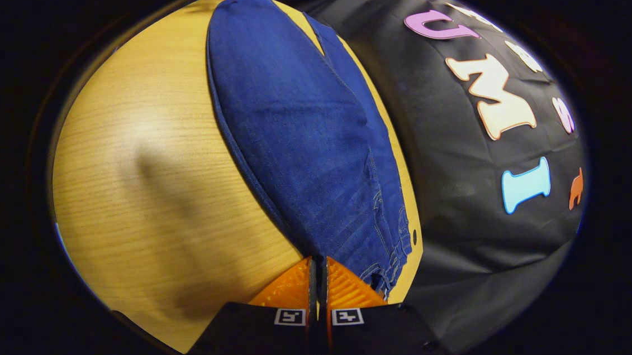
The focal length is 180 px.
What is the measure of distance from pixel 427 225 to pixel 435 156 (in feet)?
1.02

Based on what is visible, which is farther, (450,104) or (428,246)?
(428,246)

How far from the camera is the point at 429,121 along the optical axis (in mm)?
486

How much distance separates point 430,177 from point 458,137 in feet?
0.65

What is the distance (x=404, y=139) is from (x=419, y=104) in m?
0.16

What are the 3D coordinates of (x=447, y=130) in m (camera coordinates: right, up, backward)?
(0.431, 0.183, -0.453)

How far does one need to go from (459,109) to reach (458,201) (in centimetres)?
36.2

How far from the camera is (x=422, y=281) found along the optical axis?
615 millimetres

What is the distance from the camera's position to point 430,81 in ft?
1.41

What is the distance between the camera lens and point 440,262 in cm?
56.0

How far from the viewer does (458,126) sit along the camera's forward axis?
421 mm

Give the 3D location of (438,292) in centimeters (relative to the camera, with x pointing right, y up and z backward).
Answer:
(57.2, -60.4, -51.4)

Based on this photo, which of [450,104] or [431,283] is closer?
[450,104]

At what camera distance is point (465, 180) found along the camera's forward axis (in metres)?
0.45

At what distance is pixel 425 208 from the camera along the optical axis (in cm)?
57.8

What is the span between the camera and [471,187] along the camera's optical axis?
44.3 cm

